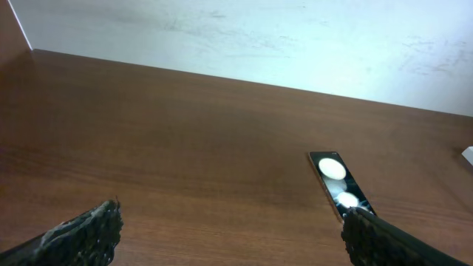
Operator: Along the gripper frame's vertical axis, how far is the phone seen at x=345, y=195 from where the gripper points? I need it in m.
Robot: 0.226 meters down
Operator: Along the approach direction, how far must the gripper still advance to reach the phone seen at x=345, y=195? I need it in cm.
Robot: ~27.7 centimeters
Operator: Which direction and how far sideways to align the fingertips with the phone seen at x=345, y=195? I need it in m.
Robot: 0.201 meters to the right
